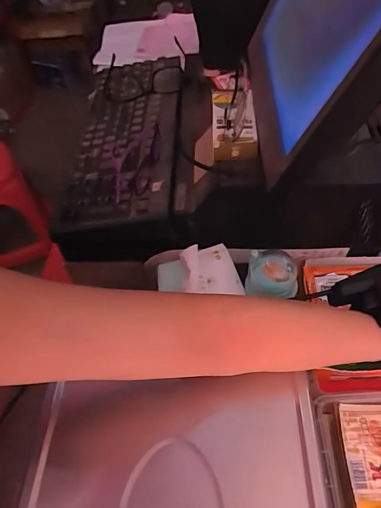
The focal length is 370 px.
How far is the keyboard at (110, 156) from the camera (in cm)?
53.3
